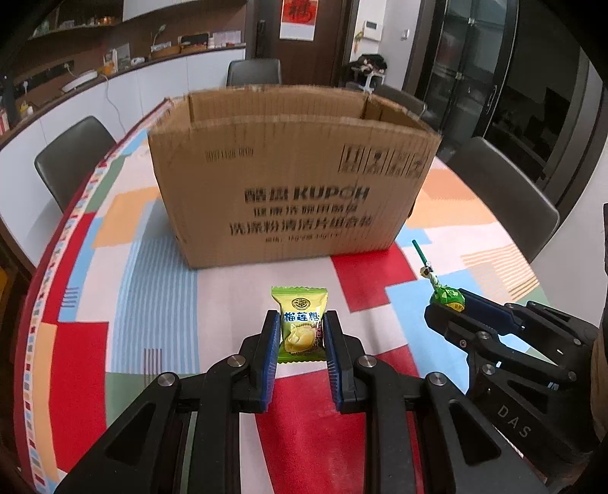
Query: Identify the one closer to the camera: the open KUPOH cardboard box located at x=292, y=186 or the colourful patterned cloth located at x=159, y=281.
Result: The open KUPOH cardboard box
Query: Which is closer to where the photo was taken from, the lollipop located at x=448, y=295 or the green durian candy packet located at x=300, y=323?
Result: The green durian candy packet
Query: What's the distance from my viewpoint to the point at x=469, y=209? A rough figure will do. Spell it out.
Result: Thirty-seven centimetres
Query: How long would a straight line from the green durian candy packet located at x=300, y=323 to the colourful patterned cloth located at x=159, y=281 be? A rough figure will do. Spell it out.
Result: Eighteen centimetres
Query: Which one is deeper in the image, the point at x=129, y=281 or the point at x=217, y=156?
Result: The point at x=129, y=281
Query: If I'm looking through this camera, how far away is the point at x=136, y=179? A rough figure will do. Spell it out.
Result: Thirty-three centimetres
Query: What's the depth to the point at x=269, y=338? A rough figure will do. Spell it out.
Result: Nine centimetres
